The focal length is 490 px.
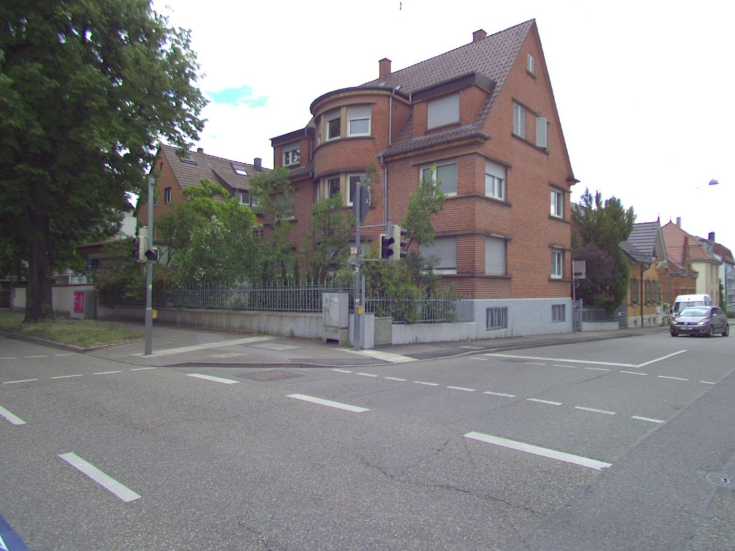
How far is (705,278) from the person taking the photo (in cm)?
5997

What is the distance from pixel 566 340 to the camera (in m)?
20.7

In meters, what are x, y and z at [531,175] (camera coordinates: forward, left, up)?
(21.21, -7.20, 4.24)

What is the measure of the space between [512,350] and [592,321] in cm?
1420

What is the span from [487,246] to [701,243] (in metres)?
58.2

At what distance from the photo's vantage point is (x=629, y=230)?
30406mm

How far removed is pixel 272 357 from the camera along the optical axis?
11.4 m

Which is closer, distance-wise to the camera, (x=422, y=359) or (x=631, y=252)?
(x=422, y=359)

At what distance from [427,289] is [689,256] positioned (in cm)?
4327

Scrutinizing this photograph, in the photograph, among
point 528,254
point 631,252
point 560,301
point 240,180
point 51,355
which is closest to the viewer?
point 51,355

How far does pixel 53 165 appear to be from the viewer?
56.8 feet

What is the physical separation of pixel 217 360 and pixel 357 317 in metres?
4.05

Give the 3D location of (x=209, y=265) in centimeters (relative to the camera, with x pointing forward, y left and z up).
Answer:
(2095, 675, 44)

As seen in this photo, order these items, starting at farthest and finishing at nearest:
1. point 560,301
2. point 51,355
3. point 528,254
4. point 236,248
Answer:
point 560,301, point 528,254, point 236,248, point 51,355

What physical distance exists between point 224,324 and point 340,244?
500 cm

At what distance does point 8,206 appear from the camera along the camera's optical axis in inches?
650

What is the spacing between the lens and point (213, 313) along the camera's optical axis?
18.1 metres

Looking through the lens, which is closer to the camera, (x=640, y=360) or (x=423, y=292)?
(x=640, y=360)

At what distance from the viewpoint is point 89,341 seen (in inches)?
584

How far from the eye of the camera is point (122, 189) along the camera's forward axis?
19144 millimetres

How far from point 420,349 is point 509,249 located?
7.46 meters

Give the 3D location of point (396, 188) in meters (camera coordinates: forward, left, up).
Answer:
(19.89, -1.21, 3.46)

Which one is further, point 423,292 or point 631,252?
point 631,252
